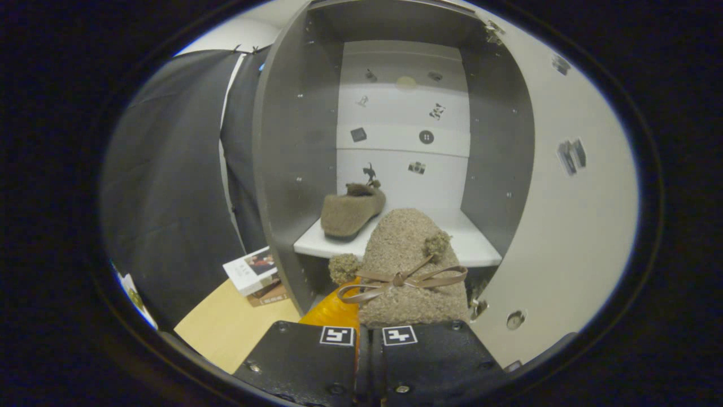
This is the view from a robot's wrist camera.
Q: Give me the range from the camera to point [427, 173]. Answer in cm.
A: 46.5 centimeters.
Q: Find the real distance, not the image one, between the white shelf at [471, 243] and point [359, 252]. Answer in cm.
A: 21.7 centimeters.
